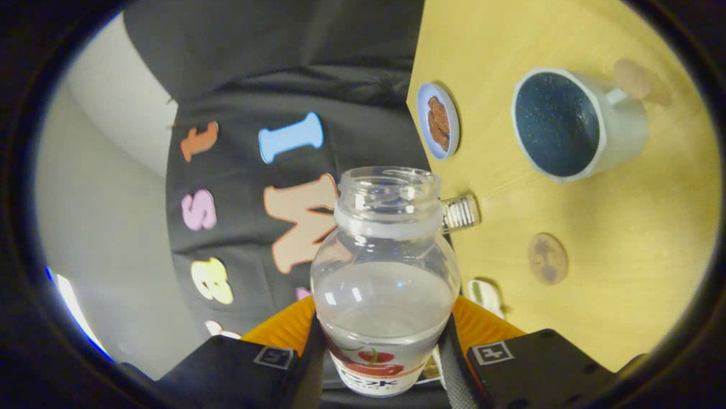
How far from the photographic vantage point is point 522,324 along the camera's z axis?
316 mm

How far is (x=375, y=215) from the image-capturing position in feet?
0.261

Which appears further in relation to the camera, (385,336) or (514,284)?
(514,284)

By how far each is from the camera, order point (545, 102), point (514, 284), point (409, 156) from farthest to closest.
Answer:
1. point (409, 156)
2. point (514, 284)
3. point (545, 102)

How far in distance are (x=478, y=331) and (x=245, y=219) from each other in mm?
915

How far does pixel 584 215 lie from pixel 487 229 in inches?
10.13

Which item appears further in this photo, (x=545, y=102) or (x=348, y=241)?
(x=545, y=102)

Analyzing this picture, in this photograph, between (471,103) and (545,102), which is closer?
(545,102)

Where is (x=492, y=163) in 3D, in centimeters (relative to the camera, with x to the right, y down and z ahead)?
(22.3, -8.1, 35.8)

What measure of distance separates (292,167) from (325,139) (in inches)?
6.74

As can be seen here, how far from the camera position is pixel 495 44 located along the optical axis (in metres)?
0.216

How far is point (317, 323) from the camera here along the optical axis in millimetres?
100

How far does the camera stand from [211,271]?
840 millimetres

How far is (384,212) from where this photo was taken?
79 millimetres

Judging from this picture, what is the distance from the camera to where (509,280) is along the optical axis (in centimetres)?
36.1

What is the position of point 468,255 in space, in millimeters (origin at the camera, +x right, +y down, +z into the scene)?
(268, 151, 547)

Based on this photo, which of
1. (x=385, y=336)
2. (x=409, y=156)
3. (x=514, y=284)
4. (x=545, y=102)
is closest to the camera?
(x=385, y=336)

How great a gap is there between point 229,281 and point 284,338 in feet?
3.148

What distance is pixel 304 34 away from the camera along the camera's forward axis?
715 mm

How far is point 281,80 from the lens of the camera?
0.910 meters

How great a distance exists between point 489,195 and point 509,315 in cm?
29.8

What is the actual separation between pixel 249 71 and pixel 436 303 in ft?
4.145

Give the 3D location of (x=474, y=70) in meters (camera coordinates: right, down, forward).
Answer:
(0.183, -0.262, 0.304)
